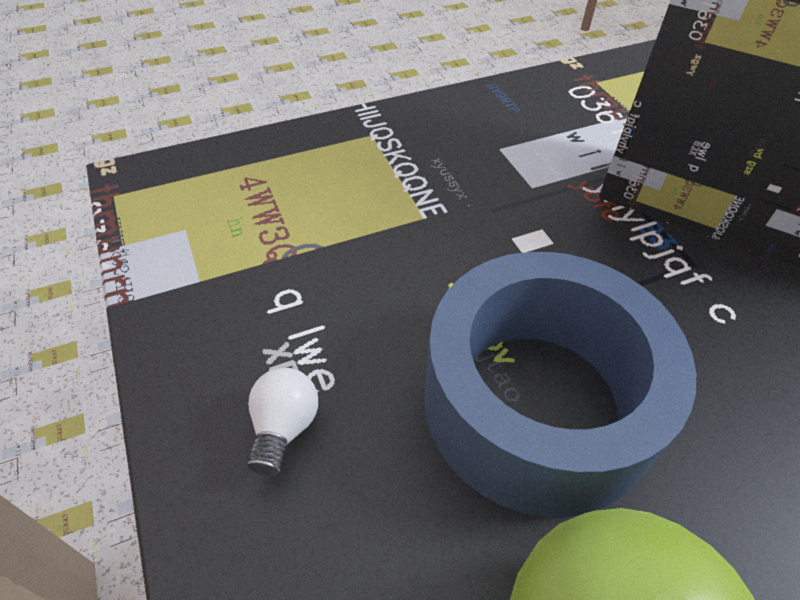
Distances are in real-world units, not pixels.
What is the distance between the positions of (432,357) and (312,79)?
157.1 centimetres

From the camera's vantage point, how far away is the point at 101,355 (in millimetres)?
1065

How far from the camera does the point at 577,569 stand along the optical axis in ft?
0.576

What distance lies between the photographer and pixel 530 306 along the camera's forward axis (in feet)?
0.939

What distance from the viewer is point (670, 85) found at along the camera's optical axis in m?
0.308

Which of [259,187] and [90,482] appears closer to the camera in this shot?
[259,187]

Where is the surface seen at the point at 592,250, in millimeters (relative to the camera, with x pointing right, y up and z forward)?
(114, 29, 349)

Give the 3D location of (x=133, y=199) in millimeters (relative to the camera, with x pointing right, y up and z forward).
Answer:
(-167, 63, 369)

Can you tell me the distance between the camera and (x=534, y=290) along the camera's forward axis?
277 mm

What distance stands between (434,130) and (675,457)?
26.6cm

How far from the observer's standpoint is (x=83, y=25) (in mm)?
1821

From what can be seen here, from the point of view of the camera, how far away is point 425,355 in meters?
0.300

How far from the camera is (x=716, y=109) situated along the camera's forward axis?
30.4 centimetres

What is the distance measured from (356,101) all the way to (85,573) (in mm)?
1240

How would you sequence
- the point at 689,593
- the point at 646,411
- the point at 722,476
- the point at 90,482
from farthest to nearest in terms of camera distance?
1. the point at 90,482
2. the point at 722,476
3. the point at 646,411
4. the point at 689,593

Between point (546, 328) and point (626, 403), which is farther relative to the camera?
point (546, 328)

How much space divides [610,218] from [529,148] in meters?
0.081
